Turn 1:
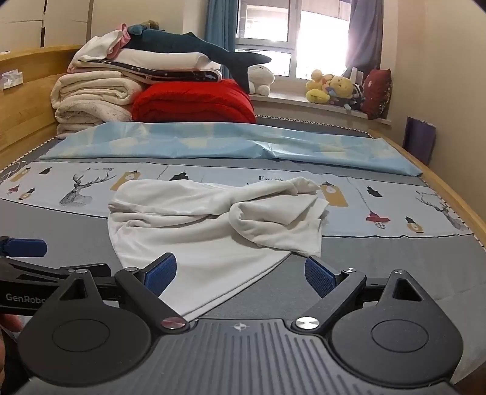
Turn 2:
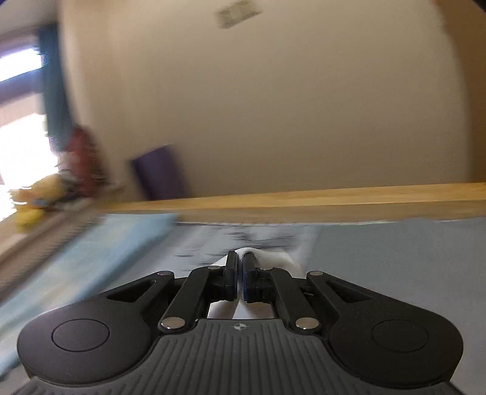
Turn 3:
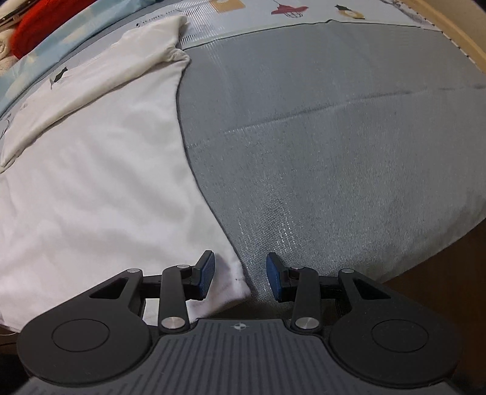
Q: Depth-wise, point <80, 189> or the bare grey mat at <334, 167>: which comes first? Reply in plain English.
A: The nearer one is the bare grey mat at <334, 167>.
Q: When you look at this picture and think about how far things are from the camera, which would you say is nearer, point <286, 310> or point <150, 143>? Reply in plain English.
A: Point <286, 310> is nearer.
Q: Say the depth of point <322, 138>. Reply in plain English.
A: The camera is 0.19 meters from point <322, 138>.
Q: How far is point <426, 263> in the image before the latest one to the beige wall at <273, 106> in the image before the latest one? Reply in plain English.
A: Straight line: 0.71 meters.
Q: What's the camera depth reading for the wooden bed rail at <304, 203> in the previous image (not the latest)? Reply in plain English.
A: Somewhere near 0.41 meters.
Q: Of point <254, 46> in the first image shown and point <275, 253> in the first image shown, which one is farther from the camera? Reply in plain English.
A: Looks like point <254, 46> in the first image shown.
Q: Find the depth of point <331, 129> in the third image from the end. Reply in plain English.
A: Looks like 1.28 meters.
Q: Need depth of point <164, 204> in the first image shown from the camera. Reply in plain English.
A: Point <164, 204> in the first image shown sits about 0.52 meters away.
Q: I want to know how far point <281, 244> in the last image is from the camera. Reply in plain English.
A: The depth is 0.17 meters.
